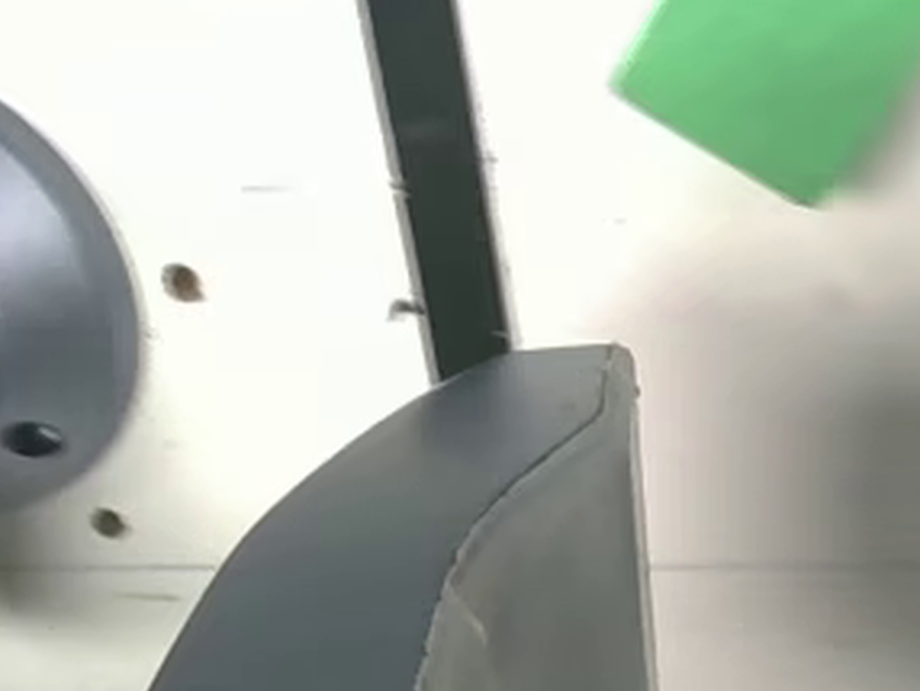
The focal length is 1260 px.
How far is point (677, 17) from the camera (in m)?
0.19
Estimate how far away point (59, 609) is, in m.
0.32
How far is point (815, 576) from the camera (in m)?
0.28
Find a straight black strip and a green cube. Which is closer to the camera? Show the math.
Straight black strip: at (426, 120), depth ≈ 24.9 cm
Green cube: at (789, 33), depth ≈ 19.3 cm
Compare the depths: 19.3 < 24.9
Closer to the camera: green cube
